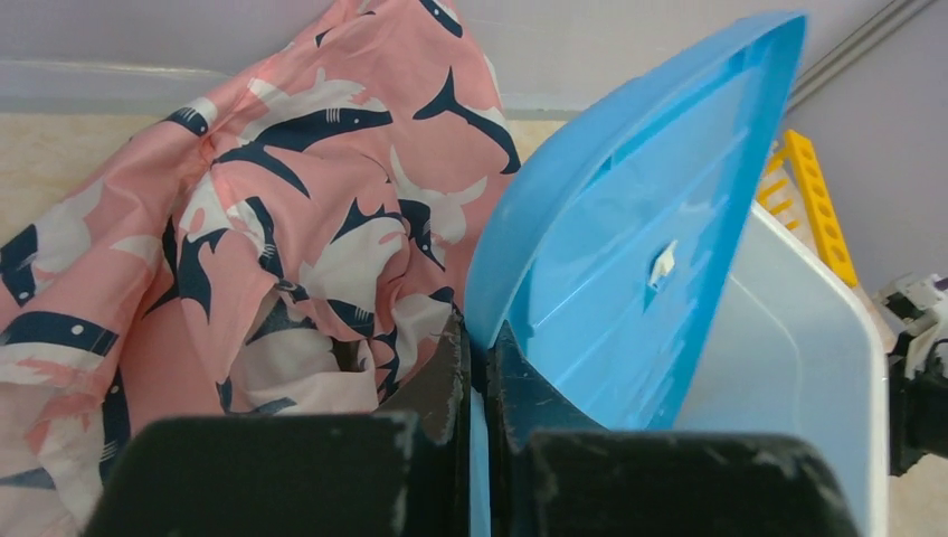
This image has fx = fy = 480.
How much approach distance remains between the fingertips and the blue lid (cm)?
3.6
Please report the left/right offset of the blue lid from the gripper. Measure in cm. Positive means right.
4.5
